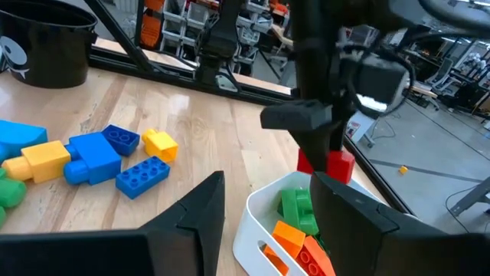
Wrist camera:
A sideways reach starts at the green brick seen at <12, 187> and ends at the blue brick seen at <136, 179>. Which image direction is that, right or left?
right
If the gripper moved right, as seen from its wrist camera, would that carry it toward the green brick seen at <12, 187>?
no
